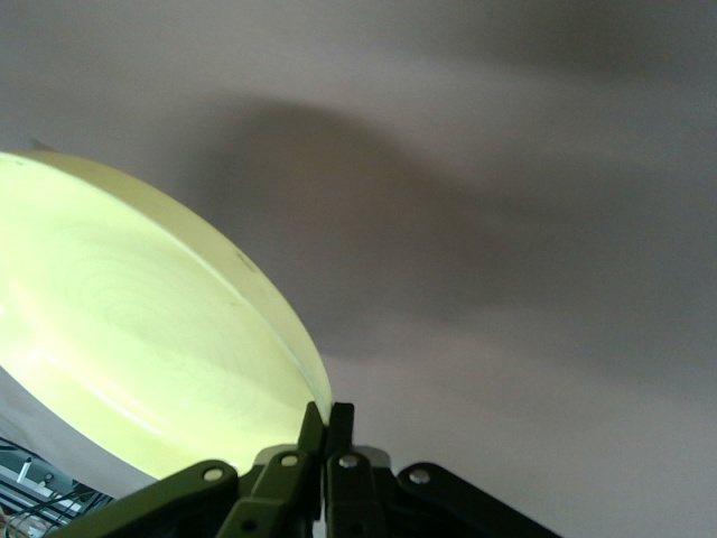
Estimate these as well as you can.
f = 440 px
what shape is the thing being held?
it's round and shallow, though it looks like an oval from this angle.
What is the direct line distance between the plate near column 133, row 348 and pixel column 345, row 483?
About 13.3 cm
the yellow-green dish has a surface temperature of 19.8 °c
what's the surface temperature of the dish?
19.8 °c
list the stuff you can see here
yellow-green dish, black gripper fingers, grey surface, some cables
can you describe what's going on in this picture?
a black gripper is pinching the rim of a pale yellow-green dish, holding it up at an angle. behind it is a plain greyish surface with soft, dark shadows on it. some cables and metal-looking parts show in the bottom left corner.
